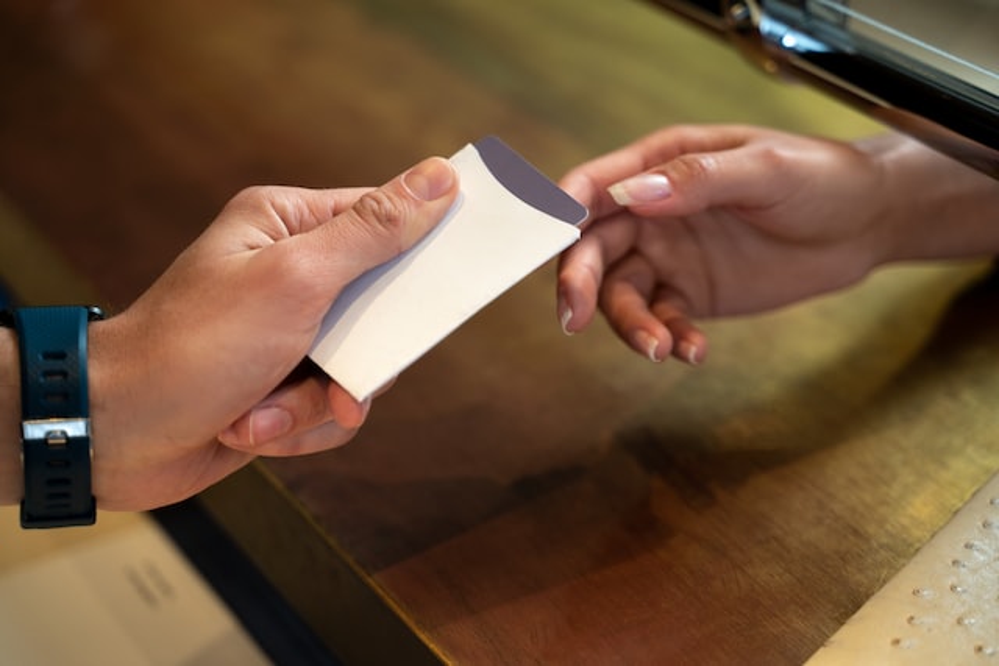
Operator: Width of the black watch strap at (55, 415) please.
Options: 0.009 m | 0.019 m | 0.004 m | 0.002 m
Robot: 0.019 m
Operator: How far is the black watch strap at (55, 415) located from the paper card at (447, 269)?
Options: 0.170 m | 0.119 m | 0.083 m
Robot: 0.119 m
